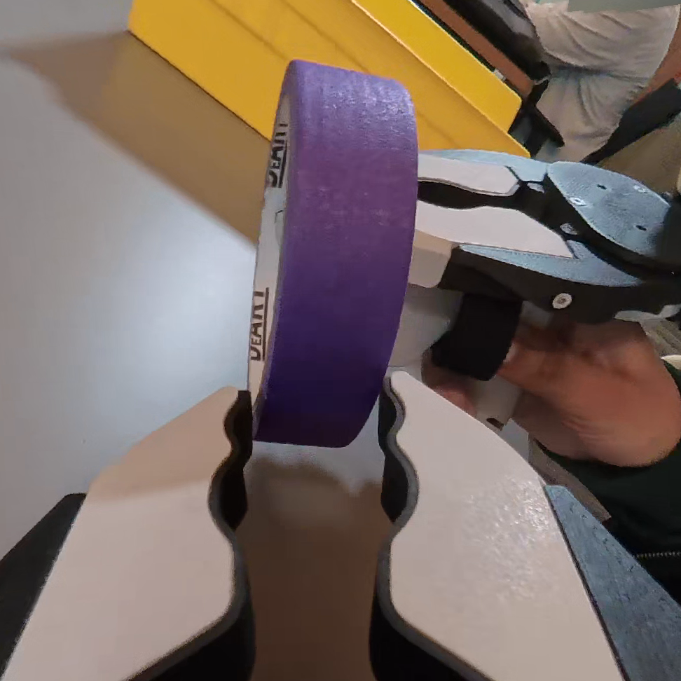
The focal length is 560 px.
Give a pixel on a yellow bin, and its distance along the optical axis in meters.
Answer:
(265, 2), 0.388 meters

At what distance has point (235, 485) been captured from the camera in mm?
100

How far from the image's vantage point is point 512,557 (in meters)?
0.078

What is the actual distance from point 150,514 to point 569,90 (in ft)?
7.043

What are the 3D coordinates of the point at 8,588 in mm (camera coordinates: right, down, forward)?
(-45, 34, 70)

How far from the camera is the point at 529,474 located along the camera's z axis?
0.096 meters

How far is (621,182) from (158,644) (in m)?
0.240

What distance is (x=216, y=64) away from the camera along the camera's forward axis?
0.416 meters

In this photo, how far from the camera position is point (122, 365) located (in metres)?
0.210

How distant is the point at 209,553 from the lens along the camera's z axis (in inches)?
3.03

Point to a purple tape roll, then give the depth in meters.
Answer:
(340, 232), 0.115 meters

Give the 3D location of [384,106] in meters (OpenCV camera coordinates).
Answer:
(0.009, -0.047, 0.128)

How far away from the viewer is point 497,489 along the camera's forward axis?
0.092 metres

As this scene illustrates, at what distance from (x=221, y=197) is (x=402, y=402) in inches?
10.12

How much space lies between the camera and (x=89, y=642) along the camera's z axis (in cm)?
6.3
